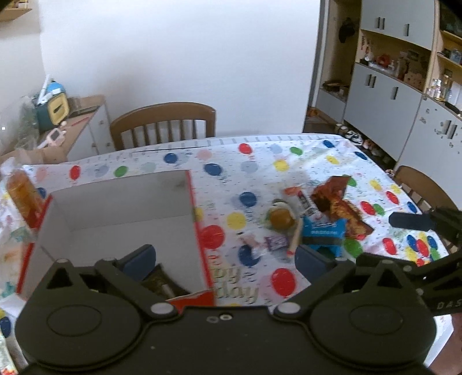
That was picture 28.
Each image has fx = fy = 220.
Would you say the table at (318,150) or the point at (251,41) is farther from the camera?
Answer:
The point at (251,41).
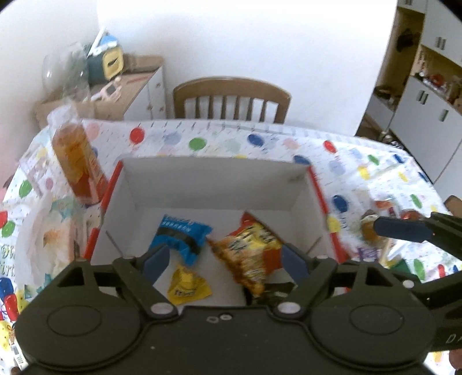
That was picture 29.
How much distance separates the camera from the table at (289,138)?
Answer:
51.9 centimeters.
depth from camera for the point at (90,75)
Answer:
60.6 centimeters.
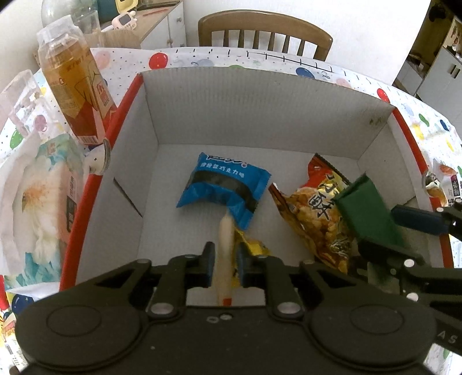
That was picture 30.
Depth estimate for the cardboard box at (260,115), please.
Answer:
21.0 centimeters.
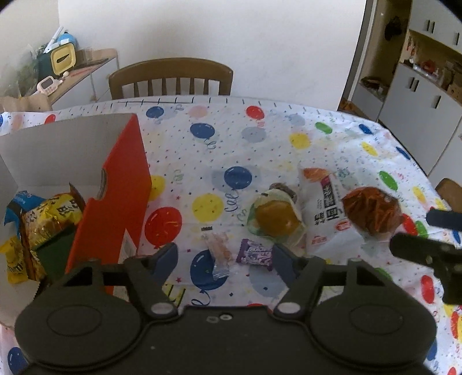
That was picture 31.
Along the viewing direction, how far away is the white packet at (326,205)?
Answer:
21.6 centimeters.
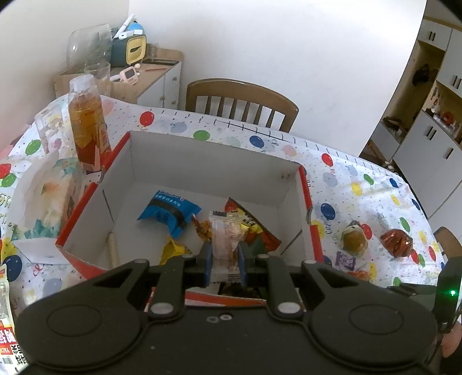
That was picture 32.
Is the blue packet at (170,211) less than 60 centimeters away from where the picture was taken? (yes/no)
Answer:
Yes.
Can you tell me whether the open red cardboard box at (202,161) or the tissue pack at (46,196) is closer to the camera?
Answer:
The tissue pack.
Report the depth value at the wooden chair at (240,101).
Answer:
82.2 centimeters.
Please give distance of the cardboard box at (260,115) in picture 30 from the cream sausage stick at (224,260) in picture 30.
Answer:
14.9 centimeters.
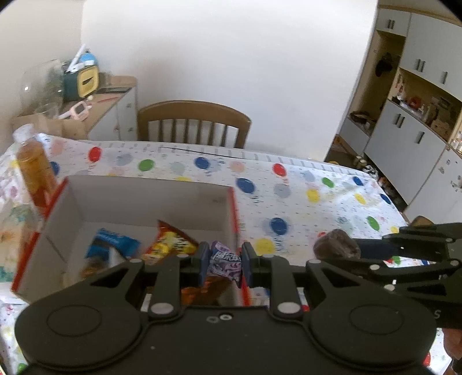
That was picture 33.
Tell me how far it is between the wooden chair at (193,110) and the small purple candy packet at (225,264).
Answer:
76.0 centimeters.
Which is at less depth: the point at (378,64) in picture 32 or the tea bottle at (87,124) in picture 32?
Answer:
The tea bottle at (87,124) in picture 32.
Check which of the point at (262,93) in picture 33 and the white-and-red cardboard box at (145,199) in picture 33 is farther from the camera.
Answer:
The point at (262,93) in picture 33.
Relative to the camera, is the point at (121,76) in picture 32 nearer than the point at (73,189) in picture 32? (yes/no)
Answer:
No.
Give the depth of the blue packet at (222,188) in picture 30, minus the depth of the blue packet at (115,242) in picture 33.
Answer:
-9.9 centimeters.
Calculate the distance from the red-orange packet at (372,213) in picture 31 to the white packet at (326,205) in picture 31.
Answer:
7.1 centimeters.
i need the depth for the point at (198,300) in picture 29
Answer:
25.6 centimeters.
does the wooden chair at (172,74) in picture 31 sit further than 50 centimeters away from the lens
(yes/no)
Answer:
Yes.
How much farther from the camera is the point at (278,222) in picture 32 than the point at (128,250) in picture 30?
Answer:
19.3 centimeters.
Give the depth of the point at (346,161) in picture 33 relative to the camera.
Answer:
237.9 centimeters.
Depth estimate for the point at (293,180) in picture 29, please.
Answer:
31.1 centimeters.
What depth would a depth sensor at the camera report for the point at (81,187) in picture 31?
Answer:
25.1 centimeters.
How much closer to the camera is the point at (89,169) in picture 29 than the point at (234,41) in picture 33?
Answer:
56.6 centimeters.
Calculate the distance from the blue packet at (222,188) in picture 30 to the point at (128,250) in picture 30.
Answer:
10.0 centimeters.
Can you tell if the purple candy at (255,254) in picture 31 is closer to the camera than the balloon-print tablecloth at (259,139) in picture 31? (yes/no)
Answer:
Yes.
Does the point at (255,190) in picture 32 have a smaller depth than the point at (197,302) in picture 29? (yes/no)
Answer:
No.
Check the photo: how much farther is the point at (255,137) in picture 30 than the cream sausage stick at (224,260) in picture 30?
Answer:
9.8 centimeters.
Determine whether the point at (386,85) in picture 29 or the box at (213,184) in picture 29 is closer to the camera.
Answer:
The box at (213,184) in picture 29.
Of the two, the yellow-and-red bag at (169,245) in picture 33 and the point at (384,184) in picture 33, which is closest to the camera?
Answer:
The yellow-and-red bag at (169,245) in picture 33.
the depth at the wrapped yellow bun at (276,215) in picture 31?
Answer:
21.7 centimeters.
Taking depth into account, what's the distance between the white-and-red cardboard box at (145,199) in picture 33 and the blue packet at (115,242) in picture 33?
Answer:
8.2 centimeters.
